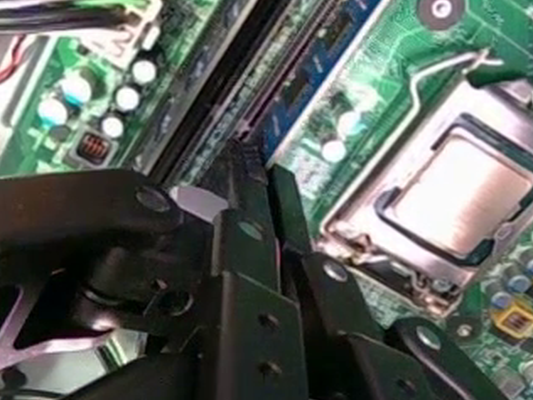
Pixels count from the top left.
With an aperture of 3 inches, is the gripper wide enough for the square metal processor socket at [468, 188]?
A. Yes B. No
Answer:
A
Toward the green motherboard at [501, 124], how far does the square metal processor socket at [468, 188] need to go in each camera direction: left/right, up/down, forward/back?
Answer:
0.2 inches right, 0.7 inches up, 0.4 inches back
